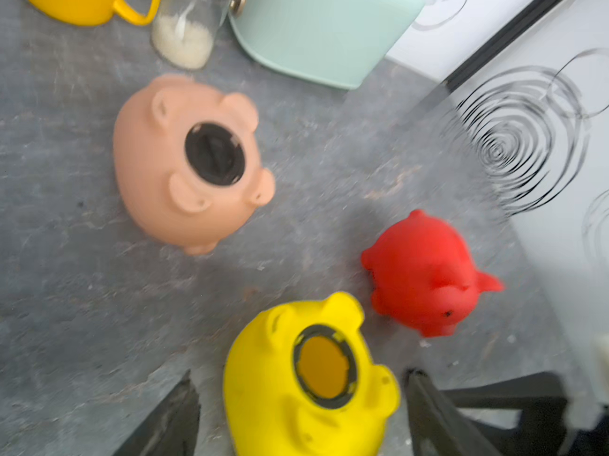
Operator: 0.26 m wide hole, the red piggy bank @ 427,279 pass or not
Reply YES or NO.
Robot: YES
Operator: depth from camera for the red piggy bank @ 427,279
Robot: 29.8 cm
